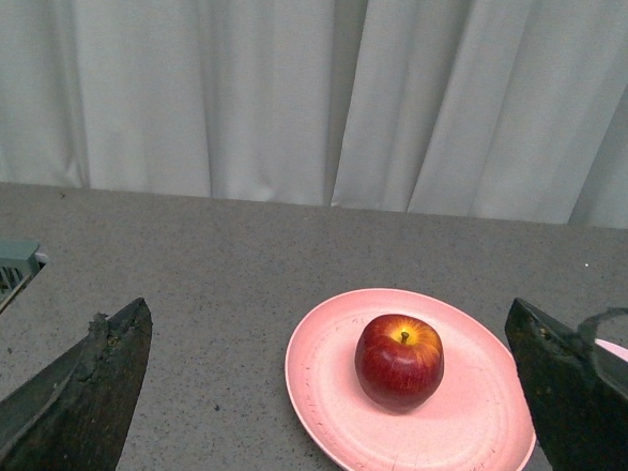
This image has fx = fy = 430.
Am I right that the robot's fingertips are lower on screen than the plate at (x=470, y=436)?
no
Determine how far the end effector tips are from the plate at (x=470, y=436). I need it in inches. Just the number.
13.7
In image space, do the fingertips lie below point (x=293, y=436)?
no
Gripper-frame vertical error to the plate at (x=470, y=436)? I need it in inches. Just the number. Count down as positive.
10.7
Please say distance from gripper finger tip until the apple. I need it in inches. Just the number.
11.1
